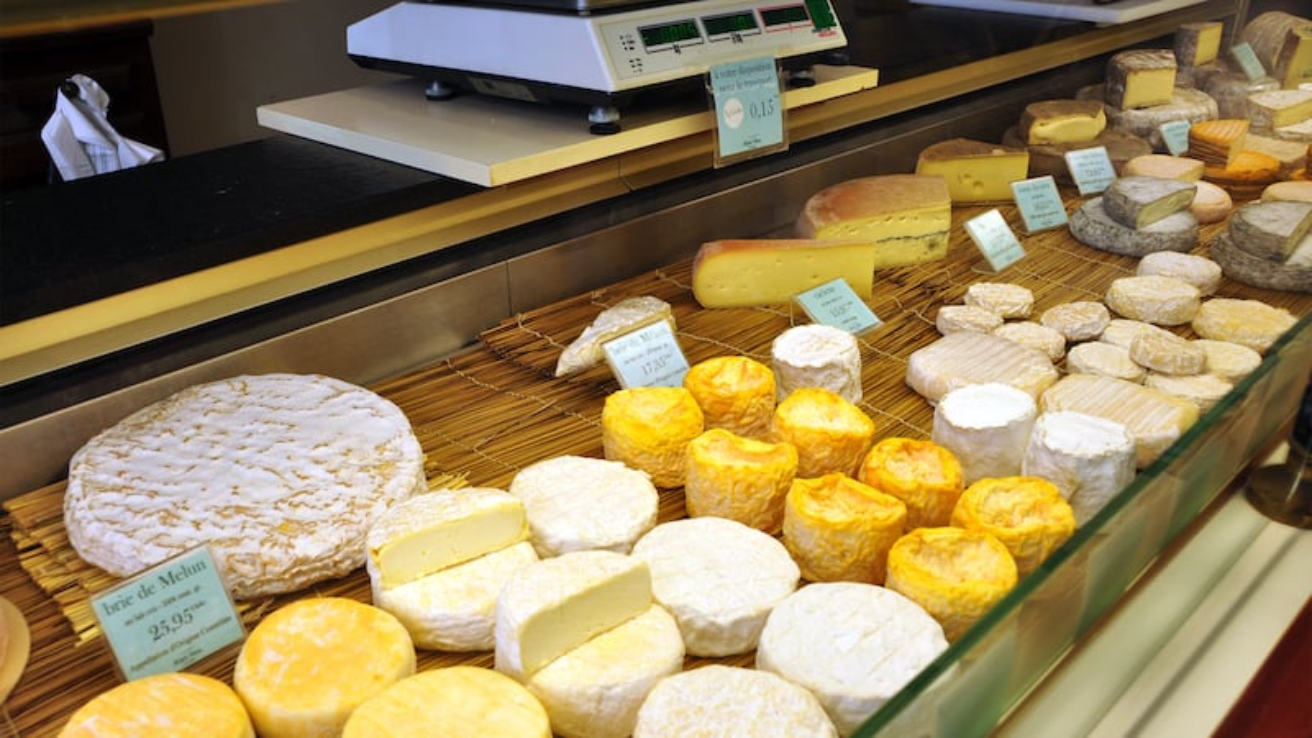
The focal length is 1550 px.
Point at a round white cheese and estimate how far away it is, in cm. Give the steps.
Position in the image: (717, 581)
Opposite edges: (640, 538), (769, 610)
Apparent size = √((769 - 640)² + (610 - 538)²) = 148 px
Physical size ≈ 9.9 cm
Distance = focal length · physical size / apparent size = 1550 · 9.9 / 148 = 103.7 cm
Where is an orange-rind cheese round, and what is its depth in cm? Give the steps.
Position in the image: (952, 574)
Opposite edges: (889, 561), (1014, 586)
Apparent size = √((1014 - 889)² + (586 - 561)²) = 127 px
Physical size ≈ 8.3 cm
Distance = focal length · physical size / apparent size = 1550 · 8.3 / 127 = 101.3 cm
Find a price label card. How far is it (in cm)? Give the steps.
Position in the image: (168, 615)
Opposite edges: (105, 638), (228, 594)
Apparent size = √((228 - 105)² + (638 - 594)²) = 131 px
Physical size ≈ 8.1 cm
Distance = focal length · physical size / apparent size = 1550 · 8.1 / 131 = 95.8 cm
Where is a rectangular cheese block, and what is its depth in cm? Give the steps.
Position in the image: (776, 269)
Opposite edges: (692, 277), (873, 261)
Apparent size = √((873 - 692)² + (277 - 261)²) = 182 px
Physical size ≈ 17.5 cm
Distance = focal length · physical size / apparent size = 1550 · 17.5 / 182 = 149.0 cm
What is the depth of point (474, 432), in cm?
127.0
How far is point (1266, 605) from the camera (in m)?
1.189
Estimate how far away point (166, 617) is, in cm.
96.3
